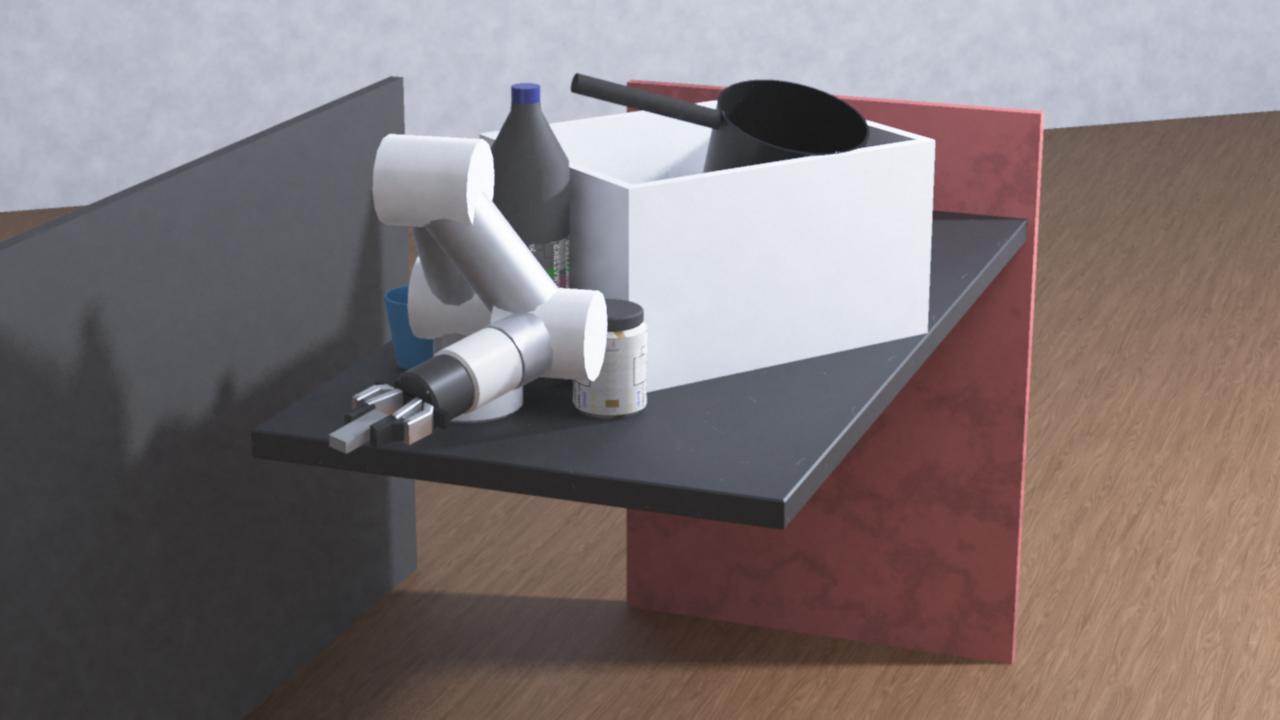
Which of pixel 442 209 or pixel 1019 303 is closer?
pixel 442 209

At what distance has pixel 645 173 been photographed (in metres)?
2.84

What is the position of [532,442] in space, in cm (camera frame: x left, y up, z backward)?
(10.5, -8.1, -240.8)

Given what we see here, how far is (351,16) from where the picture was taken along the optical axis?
5941mm

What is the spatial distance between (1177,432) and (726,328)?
1.96 metres

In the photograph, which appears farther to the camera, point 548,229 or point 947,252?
point 947,252

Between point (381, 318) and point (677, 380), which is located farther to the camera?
point (381, 318)

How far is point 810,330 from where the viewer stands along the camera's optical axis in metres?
2.66

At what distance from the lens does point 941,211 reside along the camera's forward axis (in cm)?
326.9

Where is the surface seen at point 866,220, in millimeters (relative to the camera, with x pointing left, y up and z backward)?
(-245, 151, -2661)

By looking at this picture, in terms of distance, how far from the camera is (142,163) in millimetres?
5876

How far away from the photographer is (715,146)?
2.67 metres

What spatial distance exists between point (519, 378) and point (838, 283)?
498mm

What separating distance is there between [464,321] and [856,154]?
483 mm

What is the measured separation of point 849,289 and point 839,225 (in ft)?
0.25

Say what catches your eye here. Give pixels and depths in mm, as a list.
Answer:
- jar (618, 366): 2454 mm

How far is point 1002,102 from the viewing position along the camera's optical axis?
6.60 meters

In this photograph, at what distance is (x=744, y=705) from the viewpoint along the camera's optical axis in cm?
330.2
